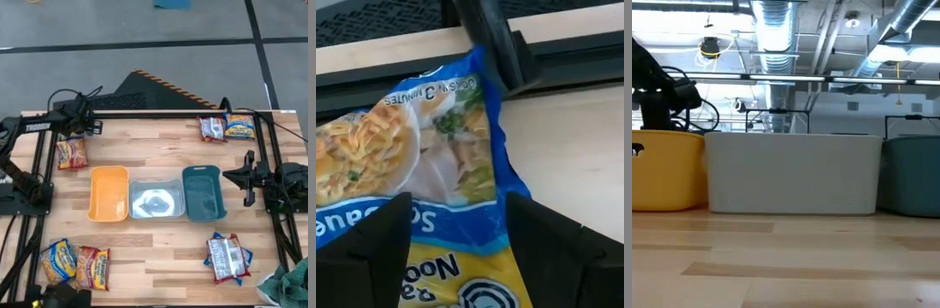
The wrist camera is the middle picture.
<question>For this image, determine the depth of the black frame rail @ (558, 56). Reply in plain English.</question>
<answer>The camera sees the black frame rail @ (558, 56) at a depth of 5.5 in.</answer>
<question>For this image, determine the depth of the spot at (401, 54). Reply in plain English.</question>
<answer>The camera sees the spot at (401, 54) at a depth of 5.2 in.</answer>
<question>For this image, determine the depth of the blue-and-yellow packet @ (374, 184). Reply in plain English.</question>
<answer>The camera sees the blue-and-yellow packet @ (374, 184) at a depth of 3.9 in.</answer>
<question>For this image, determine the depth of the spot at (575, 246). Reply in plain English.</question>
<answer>The camera sees the spot at (575, 246) at a depth of 2.7 in.</answer>
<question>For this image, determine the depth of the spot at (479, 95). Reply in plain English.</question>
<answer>The camera sees the spot at (479, 95) at a depth of 4.1 in.</answer>
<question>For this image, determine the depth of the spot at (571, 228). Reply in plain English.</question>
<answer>The camera sees the spot at (571, 228) at a depth of 3.1 in.</answer>
